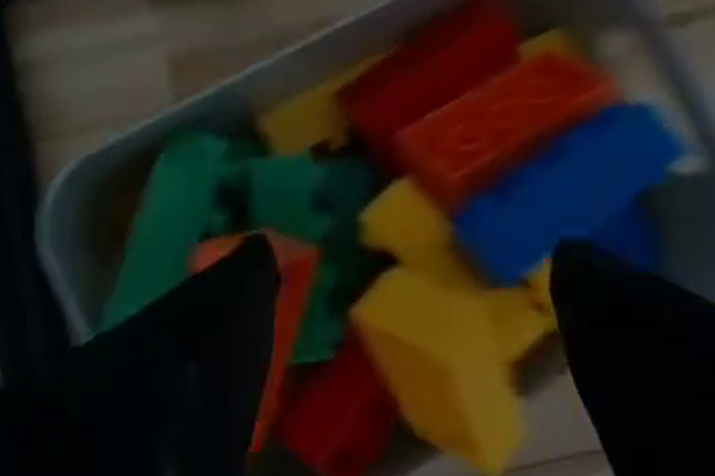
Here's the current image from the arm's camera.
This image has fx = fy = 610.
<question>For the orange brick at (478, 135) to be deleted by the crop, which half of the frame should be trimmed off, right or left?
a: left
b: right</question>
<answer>b</answer>
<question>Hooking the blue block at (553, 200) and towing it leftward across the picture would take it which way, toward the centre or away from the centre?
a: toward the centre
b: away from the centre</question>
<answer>a</answer>
